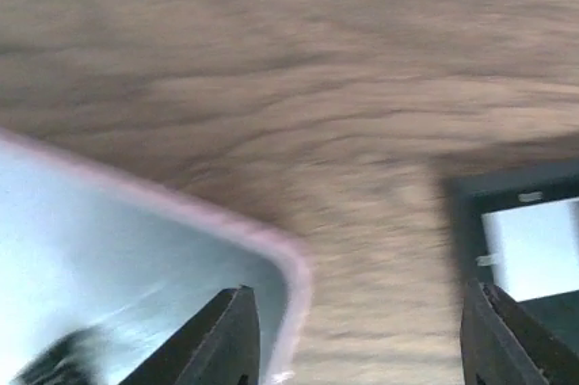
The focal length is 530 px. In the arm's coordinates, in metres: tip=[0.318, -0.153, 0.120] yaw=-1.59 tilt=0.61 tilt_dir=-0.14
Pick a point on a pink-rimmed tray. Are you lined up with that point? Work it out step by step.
Pink-rimmed tray: pixel (274, 269)
Going straight down, the gripper lands at: (337, 263)
Error right in the picture ≈ -0.024 m
Error up in the picture ≈ -0.001 m
Picture right, in the arm's axes = (cos(yaw), sin(yaw)) = (cos(-1.59), sin(-1.59)) = (-0.019, -1.000)
Picture up, in the arm's axes = (-sin(yaw), cos(yaw)) = (1.000, -0.019)
Move = error right * picture right + error up * picture up = -0.024 * (-0.019, -1.000) + (-0.001) * (1.000, -0.019) = (-0.001, 0.024) m
Goal = tip + move = (0.318, -0.153) + (-0.001, 0.024) = (0.317, -0.129) m
Length of the move = sqrt((-0.001)^2 + 0.024^2) = 0.024 m
Lined up (within 0.02 m)? 0.024 >= 0.02, so no
